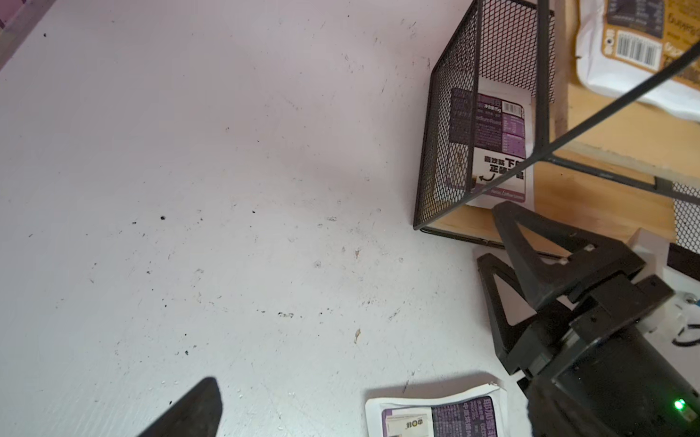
### What depth would a depth sensor at the camera report for the spot at pixel (15, 360)?
22.5 cm

### depth from camera for the spot at pixel (676, 217)
32.2 cm

### Can you tell me whether the spot at pixel (608, 145) or the spot at pixel (320, 93) is closer to the camera?
the spot at pixel (608, 145)

### At what distance from the camera does the spot at pixel (221, 245) appear?
25.9 cm

### What depth would a depth sensor at the camera report for the spot at pixel (414, 177)?
29.6 cm

### Tell me the distance from the viewpoint to the spot at pixel (28, 234).
24.2 cm

